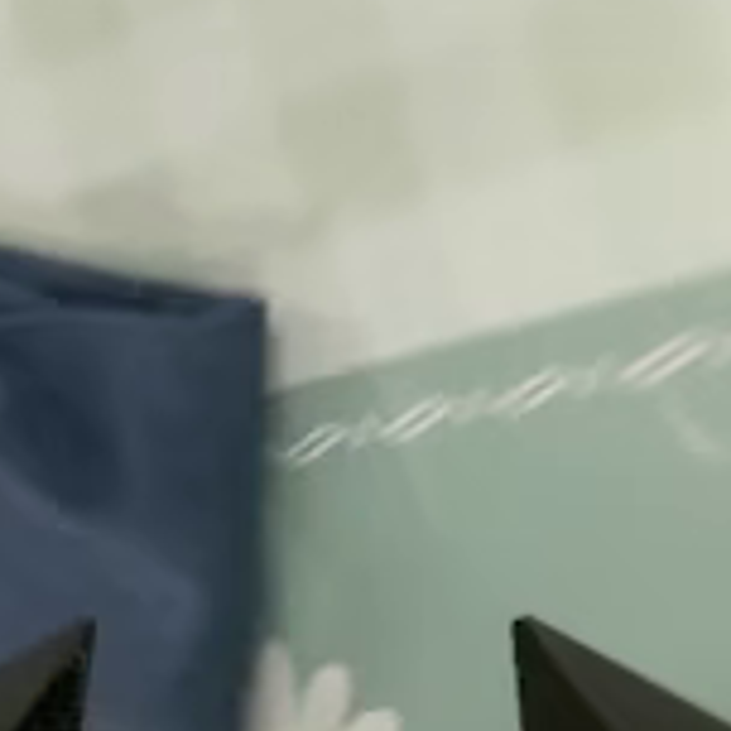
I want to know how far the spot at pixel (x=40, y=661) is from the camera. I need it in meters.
Roughly 0.166 metres from the viewpoint.
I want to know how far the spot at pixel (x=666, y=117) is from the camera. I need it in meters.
Roughly 0.290 metres from the viewpoint.
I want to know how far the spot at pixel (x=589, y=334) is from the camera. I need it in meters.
Roughly 0.301 metres from the viewpoint.
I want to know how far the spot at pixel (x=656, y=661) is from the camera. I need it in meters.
Roughly 0.301 metres from the viewpoint.
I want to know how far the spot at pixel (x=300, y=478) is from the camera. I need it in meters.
Roughly 0.345 metres from the viewpoint.
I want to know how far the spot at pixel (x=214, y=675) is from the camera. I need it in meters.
Roughly 0.357 metres from the viewpoint.
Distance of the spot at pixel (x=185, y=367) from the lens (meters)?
The depth is 0.341 metres.
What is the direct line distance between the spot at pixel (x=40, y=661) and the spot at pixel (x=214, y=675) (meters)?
0.199 metres
